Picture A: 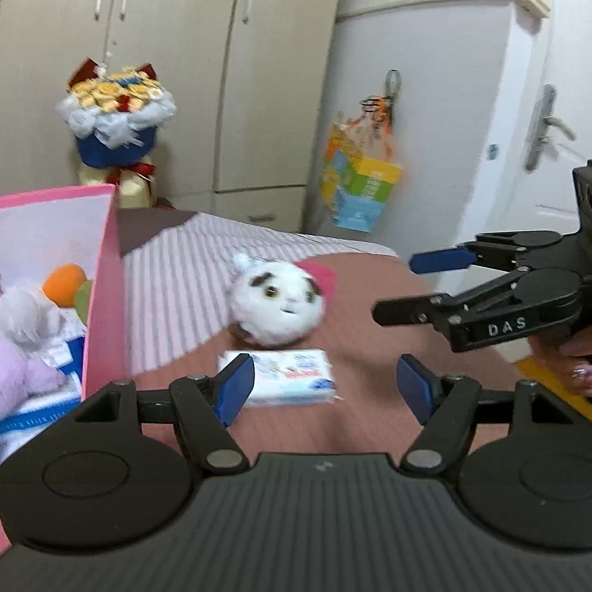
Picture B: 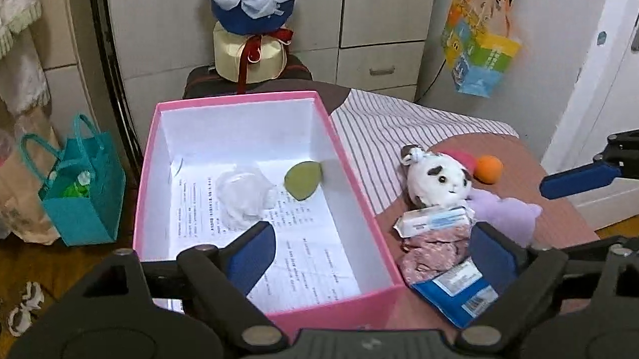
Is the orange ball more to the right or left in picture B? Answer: Right.
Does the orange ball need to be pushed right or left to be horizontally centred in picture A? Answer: Right.
